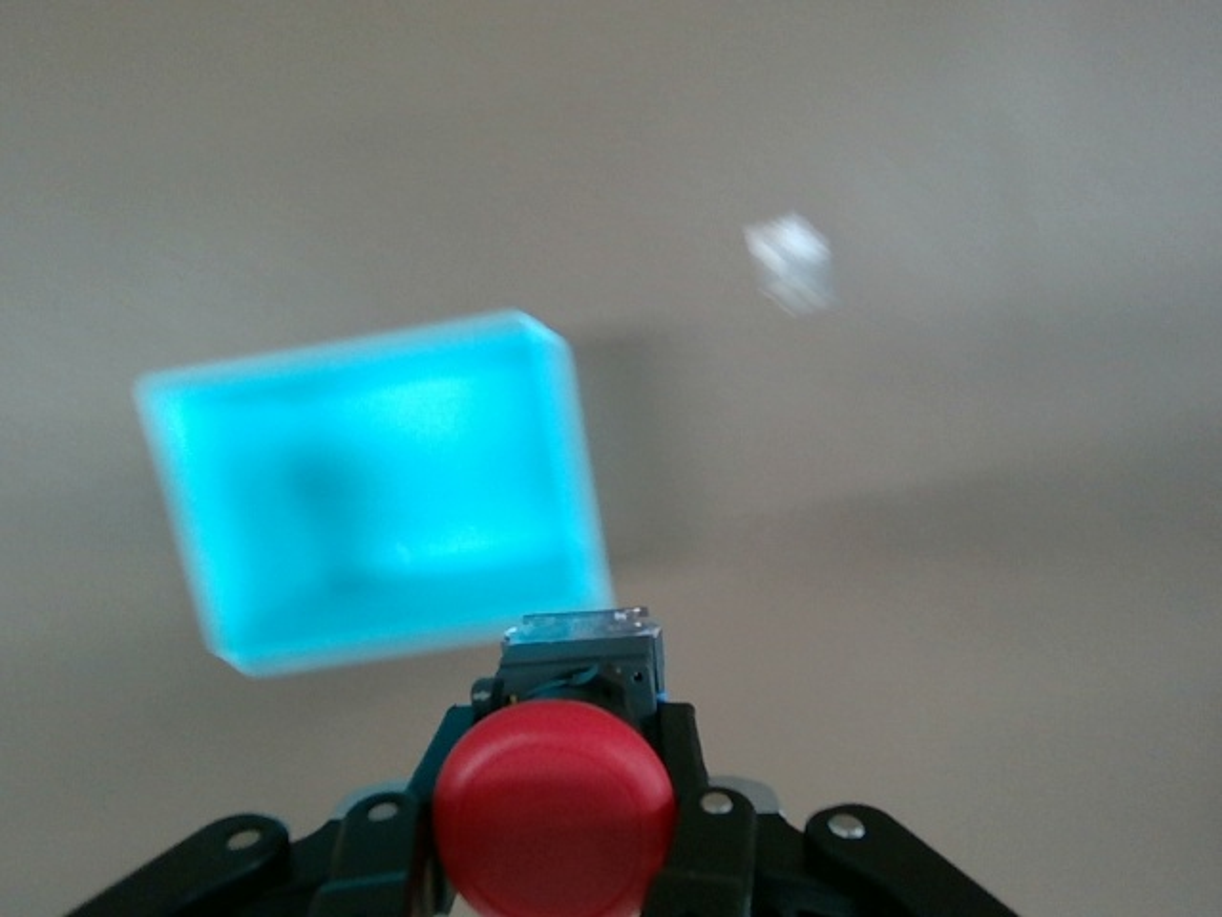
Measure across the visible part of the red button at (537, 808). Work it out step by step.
Real size ≈ 3.8 cm
Edge pixels: (434, 808), (674, 808)
Size in pixels = 674 − 434 = 240 px
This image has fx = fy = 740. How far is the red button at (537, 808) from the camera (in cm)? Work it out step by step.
Depth = focal length × real size ÷ size in pixels = 740 × 3.8 ÷ 240 = 11.7 cm
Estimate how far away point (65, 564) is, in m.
0.337
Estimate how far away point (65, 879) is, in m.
0.365
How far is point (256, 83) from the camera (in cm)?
30.1
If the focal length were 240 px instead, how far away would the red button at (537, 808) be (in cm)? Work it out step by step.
Depth = focal length × real size ÷ size in pixels = 240 × 3.8 ÷ 240 = 3.8 cm
